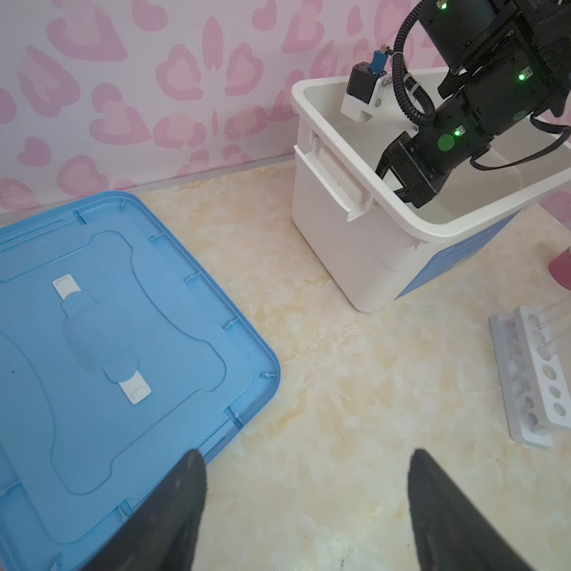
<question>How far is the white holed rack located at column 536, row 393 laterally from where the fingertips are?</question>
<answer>right by 26.1 cm</answer>
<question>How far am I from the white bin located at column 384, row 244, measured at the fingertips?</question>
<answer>24.8 cm</answer>
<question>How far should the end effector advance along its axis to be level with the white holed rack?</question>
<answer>20.0 cm</answer>
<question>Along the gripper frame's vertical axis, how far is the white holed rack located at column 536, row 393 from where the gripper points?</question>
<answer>down by 17.1 cm</answer>
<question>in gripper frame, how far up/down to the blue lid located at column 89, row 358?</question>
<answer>down by 11.3 cm</answer>
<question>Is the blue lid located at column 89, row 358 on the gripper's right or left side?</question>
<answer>left</answer>
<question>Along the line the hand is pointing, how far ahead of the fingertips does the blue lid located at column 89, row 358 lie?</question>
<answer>19.2 cm</answer>
